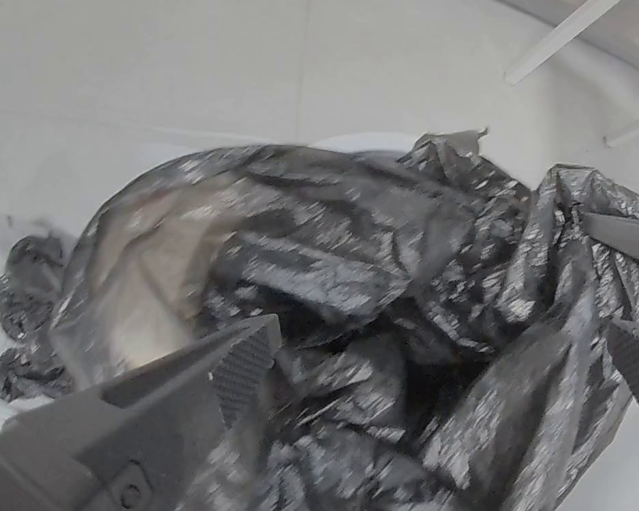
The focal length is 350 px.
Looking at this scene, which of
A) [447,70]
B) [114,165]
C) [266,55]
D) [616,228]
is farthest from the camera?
[447,70]

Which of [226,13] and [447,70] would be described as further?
[447,70]

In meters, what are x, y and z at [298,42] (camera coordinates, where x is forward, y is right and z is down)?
(0.465, -0.046, -0.303)

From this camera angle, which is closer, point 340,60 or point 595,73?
point 340,60

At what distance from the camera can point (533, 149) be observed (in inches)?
21.66

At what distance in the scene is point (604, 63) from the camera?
688 millimetres

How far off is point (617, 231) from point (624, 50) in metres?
1.08

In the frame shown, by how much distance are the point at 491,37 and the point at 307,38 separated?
1.339 ft

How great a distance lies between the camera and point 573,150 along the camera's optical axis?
1.903 ft

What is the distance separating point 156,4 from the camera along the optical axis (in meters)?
0.42

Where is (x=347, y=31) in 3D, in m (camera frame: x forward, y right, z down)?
(0.487, 0.027, -0.347)

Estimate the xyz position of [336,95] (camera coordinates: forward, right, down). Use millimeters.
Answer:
(468, 16, -221)

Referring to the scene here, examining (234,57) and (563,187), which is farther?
(234,57)

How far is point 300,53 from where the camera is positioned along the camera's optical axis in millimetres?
464

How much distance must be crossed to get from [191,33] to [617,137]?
88.8 cm

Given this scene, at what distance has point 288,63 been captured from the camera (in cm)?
45.7

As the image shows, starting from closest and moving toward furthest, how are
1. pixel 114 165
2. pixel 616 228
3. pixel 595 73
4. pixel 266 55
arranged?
pixel 616 228
pixel 114 165
pixel 266 55
pixel 595 73

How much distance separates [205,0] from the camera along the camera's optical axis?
1.434ft

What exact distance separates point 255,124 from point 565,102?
0.67 m

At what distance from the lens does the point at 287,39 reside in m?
0.46

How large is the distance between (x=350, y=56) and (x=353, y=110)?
9.7cm

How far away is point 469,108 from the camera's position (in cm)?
52.5

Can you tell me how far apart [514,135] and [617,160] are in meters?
0.36
